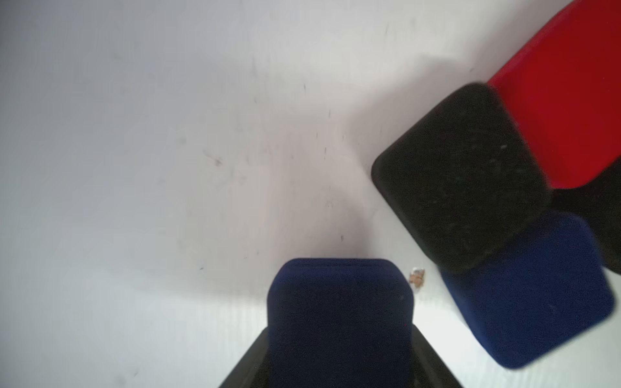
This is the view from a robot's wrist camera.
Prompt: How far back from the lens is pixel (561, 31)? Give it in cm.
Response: 8.3 cm

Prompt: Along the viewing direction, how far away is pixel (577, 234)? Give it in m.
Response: 0.090 m

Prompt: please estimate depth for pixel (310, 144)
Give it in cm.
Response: 10.6 cm

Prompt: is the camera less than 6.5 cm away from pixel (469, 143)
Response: nope

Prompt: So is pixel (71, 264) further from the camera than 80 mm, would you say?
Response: yep

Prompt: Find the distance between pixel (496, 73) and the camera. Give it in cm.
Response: 9.9 cm

